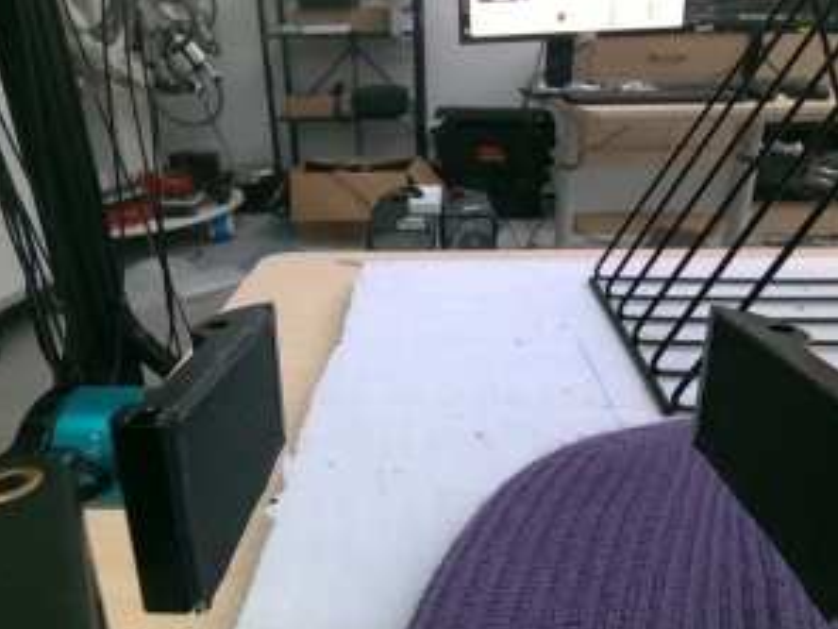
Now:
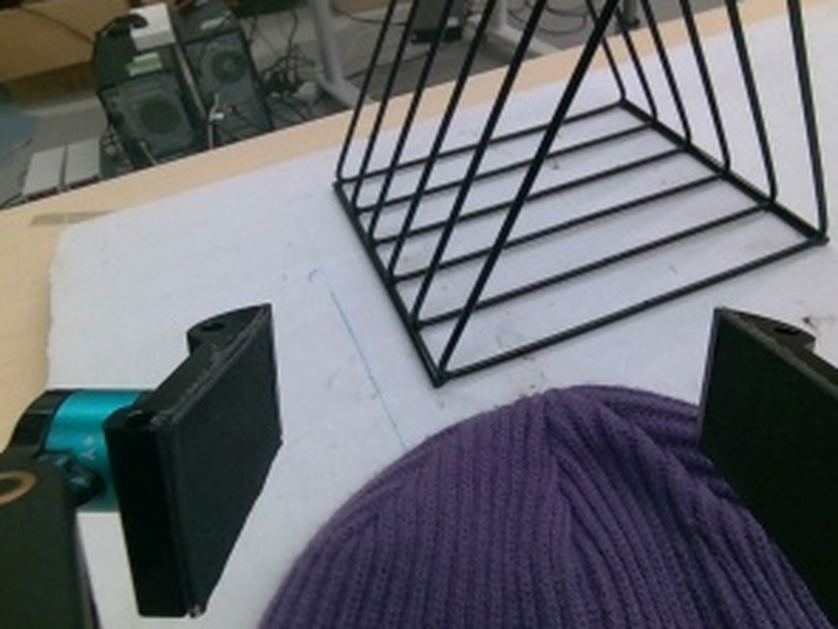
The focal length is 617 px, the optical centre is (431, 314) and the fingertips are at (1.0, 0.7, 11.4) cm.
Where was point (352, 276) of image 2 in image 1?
[598, 333]
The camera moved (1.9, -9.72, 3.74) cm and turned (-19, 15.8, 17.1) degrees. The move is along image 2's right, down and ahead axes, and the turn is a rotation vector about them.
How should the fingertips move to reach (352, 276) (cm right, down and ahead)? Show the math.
Same point in image 1: (598, 333)
Lens distortion: small
Without the rotation = (598, 333) rotated by (19, -15.8, -17.1) degrees = (396, 101)
Disparity in y = 101 - 276 = -175 px
Pixels from centre = 101 - 314 = -213 px
Depth = (focal length * move down - pixels from centre * move ahead) / disparity = (617 * (-9.72) - (-213) * 3.74) / (-175) = (-5997.24 - (-796.62)) / (-175) = -5200.62 / (-175) = 29.7 cm
Right of the camera = (x - centre x) * depth / focal length = (352 - 431) * 29.7 / 617 = -3.8 cm
Down from the camera = (y - centre y) * depth / focal length = (276 - 314) * 29.7 / 617 = -1.8 cm
From the fingertips = (right, down, depth) - fingertips = (-3.8, -1.8, 29.7) - (1.0, 0.7, 11.4) = (-4.8, -2.5, 18.3) cm
Is that point where the fingertips would close? no
